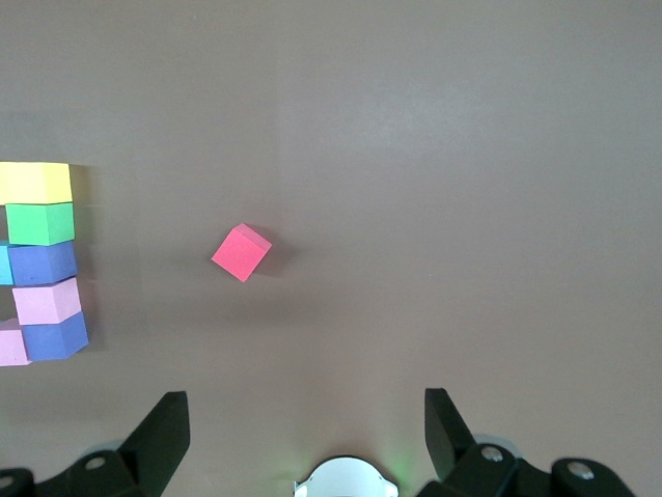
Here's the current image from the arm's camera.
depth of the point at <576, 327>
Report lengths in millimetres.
672
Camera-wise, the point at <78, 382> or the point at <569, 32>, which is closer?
point at <569, 32>
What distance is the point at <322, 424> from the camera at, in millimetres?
714
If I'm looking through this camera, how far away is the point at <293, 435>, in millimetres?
719
